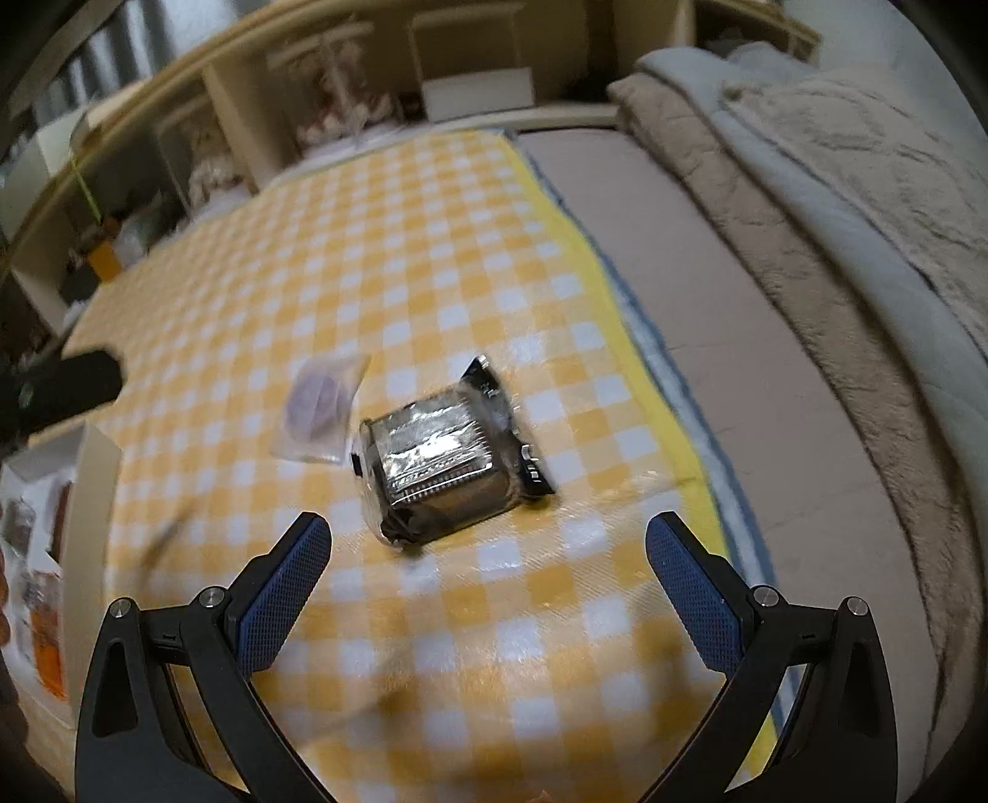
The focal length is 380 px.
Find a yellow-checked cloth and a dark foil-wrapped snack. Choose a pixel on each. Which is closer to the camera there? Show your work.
Yellow-checked cloth: at (512, 662), depth ≈ 13.7 cm
Dark foil-wrapped snack: at (447, 461), depth ≈ 16.7 cm
Depths: 13.7 < 16.7
Closer: yellow-checked cloth
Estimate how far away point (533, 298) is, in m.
0.242
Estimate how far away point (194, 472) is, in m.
0.216
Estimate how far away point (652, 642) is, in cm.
13.1
